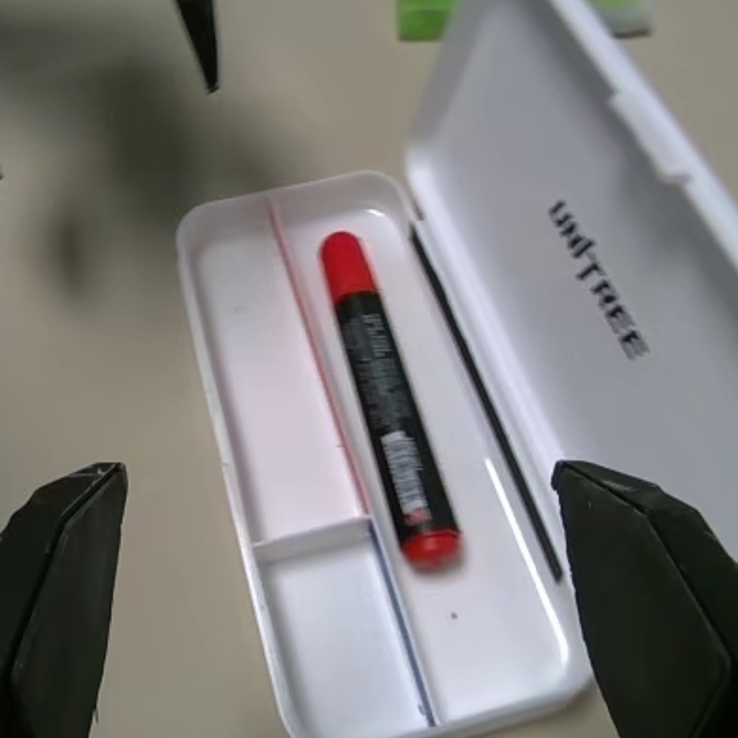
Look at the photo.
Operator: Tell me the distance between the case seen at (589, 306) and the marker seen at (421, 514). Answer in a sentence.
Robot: The Euclidean distance from the case seen at (589, 306) to the marker seen at (421, 514) measures 7.2 cm.
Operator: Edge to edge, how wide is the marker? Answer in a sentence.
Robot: The physical width of the marker comes out to 1.6 cm.
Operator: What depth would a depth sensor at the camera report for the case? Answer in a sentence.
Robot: The case has a depth from the camera of 19.7 cm.
